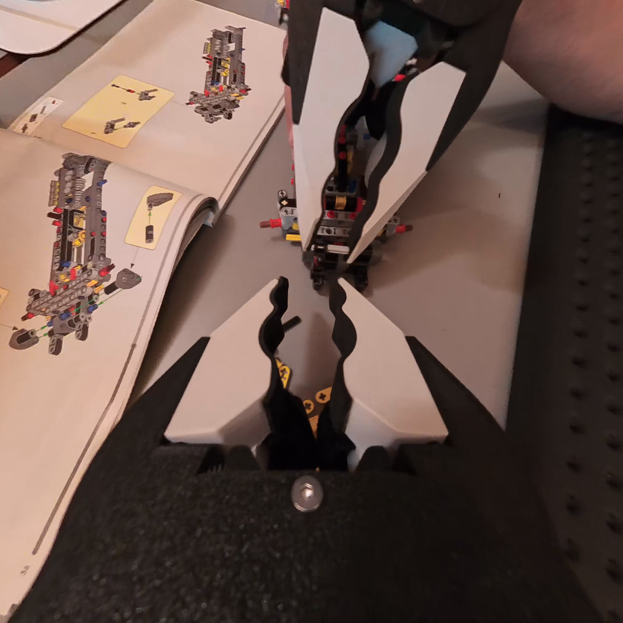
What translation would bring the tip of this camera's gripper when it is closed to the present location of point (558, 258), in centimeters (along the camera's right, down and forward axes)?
(19.4, -2.7, 5.2)

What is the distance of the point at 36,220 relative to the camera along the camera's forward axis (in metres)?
0.180

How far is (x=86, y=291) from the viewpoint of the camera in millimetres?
169

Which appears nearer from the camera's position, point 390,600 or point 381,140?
point 390,600

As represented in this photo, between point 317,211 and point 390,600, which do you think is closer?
point 390,600

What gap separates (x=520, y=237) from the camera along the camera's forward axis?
23.2cm

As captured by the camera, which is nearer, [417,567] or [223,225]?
[417,567]

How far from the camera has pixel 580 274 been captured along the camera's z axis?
0.198 m

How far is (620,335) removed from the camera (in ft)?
0.598

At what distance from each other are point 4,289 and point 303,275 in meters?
0.195

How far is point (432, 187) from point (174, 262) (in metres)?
0.229

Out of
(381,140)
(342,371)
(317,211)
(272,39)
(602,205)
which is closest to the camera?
(342,371)

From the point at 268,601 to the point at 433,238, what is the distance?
9.40 inches

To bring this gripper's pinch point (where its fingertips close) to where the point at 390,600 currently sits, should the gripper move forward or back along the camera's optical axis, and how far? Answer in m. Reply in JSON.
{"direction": "back", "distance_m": 0.114}

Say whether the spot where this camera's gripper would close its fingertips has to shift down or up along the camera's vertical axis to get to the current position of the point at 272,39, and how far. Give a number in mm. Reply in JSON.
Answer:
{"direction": "up", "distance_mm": 290}

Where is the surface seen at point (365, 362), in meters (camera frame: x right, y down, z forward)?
(0.017, 0.016, 0.085)

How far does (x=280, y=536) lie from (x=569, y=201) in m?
0.320

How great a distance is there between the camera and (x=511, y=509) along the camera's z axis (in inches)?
2.00

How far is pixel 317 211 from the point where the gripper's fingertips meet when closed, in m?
0.042

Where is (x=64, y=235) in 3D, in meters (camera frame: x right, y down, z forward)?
(-0.167, -0.052, 0.177)

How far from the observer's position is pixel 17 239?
0.177 metres

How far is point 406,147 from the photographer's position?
0.131m

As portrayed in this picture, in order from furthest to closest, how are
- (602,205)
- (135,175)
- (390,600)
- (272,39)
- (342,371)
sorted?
(272,39)
(602,205)
(135,175)
(342,371)
(390,600)

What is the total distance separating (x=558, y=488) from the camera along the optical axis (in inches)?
5.75

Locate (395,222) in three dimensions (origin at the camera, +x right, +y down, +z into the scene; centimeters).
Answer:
(6.2, -6.7, 19.5)

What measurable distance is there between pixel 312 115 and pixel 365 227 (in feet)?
0.196
